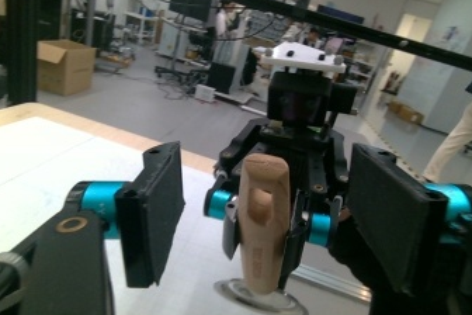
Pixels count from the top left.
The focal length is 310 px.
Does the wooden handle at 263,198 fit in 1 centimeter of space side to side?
No
